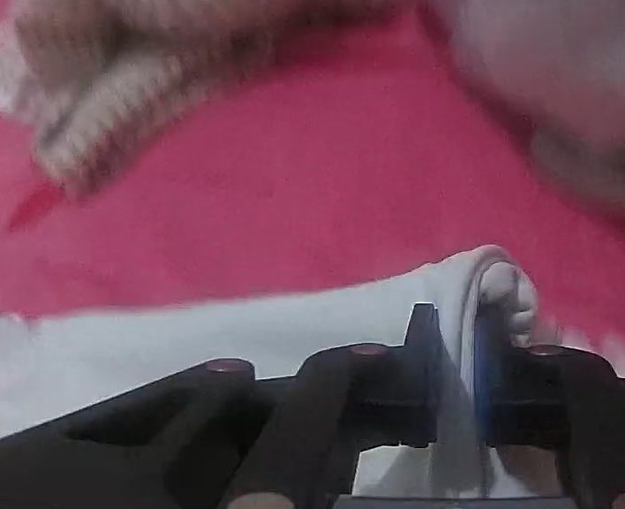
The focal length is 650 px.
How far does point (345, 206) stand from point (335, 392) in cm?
19.8

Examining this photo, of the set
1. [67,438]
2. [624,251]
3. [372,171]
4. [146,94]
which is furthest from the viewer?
[146,94]

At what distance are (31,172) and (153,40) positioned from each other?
0.123 meters

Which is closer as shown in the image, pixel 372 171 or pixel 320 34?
pixel 372 171

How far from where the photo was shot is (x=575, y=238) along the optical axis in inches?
8.88

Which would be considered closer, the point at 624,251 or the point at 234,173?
the point at 624,251

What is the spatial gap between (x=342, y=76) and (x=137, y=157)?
0.416 ft

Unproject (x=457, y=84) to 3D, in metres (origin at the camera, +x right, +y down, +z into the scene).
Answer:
(0.072, -0.085, 0.318)

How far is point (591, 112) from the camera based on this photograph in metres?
0.185

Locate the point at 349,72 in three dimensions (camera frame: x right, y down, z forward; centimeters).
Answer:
(1.9, -10.1, 36.0)

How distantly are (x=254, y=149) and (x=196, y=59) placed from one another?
0.087 meters

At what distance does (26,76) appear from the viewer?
448 millimetres

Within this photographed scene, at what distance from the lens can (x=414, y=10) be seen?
1.246 ft

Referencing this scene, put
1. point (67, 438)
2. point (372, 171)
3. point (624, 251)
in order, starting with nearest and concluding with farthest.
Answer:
point (67, 438) → point (624, 251) → point (372, 171)

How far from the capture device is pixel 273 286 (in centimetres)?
26.2

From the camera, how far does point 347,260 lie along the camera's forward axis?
258mm

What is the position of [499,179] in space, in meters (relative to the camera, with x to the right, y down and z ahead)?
(0.076, -0.030, 0.262)

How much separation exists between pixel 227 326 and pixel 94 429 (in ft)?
0.376

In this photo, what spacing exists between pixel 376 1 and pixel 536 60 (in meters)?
0.228

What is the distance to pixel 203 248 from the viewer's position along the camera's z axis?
292 mm

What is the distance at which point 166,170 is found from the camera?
0.350 metres

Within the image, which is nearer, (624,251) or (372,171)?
(624,251)

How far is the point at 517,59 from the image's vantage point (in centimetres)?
19.8
